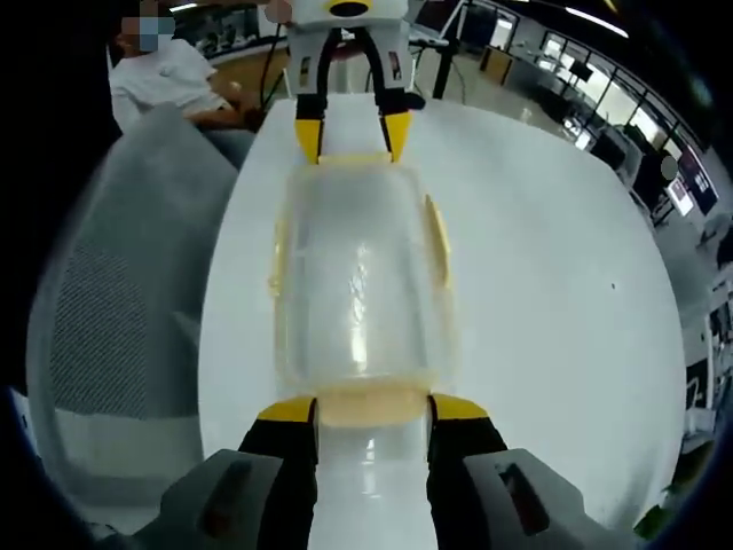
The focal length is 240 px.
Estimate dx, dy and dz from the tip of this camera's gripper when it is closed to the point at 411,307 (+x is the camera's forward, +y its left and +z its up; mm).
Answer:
(63, -22, 35)

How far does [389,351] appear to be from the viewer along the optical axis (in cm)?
17.4

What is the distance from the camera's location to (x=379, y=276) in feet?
0.65

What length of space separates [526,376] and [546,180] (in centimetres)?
37.8

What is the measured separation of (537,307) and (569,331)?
64 millimetres

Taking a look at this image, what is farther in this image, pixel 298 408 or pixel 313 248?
pixel 313 248

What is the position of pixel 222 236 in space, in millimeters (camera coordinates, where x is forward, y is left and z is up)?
(241, 172, 53)

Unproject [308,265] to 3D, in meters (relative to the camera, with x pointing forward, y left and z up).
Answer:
(0.198, 0.052, 0.014)

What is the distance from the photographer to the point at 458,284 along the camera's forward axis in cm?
23.6

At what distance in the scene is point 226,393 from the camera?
17.4cm

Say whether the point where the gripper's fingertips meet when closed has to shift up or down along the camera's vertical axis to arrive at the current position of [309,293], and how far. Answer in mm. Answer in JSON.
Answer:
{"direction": "up", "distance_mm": 46}

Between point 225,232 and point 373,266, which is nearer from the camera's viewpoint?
point 373,266

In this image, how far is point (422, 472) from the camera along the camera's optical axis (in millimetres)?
159

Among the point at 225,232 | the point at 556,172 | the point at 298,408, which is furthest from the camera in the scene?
the point at 556,172

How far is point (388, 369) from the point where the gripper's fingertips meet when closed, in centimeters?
4.0

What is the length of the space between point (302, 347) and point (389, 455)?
0.384 ft

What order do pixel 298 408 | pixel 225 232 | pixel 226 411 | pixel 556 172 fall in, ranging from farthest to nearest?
pixel 556 172 > pixel 225 232 > pixel 226 411 > pixel 298 408

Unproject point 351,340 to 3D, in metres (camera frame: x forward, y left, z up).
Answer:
(0.176, 0.014, -0.043)

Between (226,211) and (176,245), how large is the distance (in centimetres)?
8.0

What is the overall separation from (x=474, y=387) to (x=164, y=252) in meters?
0.34

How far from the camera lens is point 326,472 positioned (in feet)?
0.51

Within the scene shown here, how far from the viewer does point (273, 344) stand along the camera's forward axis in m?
0.20

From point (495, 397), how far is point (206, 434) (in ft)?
0.90

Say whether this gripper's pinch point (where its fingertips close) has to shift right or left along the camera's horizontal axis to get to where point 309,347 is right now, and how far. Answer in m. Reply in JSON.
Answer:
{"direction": "left", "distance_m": 0.057}

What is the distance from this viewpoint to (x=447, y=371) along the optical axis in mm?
195

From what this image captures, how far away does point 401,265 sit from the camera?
0.20 metres

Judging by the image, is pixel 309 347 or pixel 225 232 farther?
pixel 225 232
